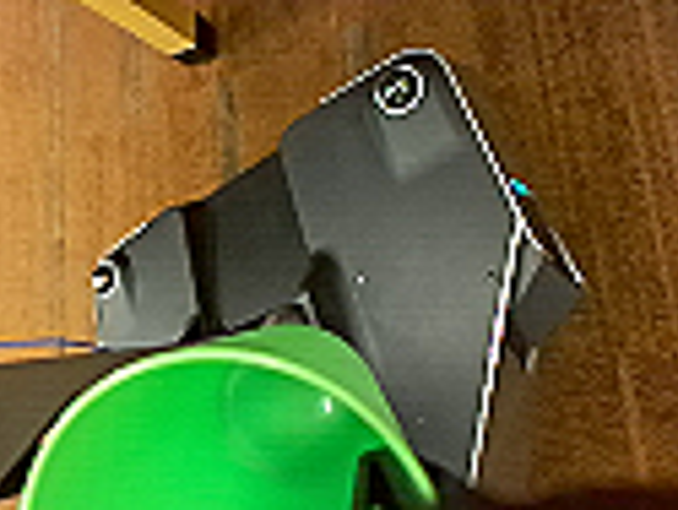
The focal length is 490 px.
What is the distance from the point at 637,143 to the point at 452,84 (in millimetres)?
337

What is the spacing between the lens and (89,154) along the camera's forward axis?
1250 mm

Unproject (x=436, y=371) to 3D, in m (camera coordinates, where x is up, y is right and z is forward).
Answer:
(-0.111, 0.092, 0.471)

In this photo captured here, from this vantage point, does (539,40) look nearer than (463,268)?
No

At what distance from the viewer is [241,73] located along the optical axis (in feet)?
3.33

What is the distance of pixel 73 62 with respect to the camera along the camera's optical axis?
1.31 m

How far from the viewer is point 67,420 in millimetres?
134

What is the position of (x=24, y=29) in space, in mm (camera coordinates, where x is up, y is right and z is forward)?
(687, -956, 1448)

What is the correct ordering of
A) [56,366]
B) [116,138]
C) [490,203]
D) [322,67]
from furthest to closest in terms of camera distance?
[116,138], [322,67], [490,203], [56,366]

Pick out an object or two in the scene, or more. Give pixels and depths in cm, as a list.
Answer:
- green bowl (230, 420): 17.4 cm

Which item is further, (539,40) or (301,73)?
(301,73)

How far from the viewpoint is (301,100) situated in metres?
0.94

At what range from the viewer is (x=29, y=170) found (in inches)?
54.45

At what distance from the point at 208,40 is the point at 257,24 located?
135 mm

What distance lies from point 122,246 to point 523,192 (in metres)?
0.60

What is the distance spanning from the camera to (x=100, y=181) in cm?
122.0

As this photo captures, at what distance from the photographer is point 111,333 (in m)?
0.74

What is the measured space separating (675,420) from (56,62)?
1608 millimetres
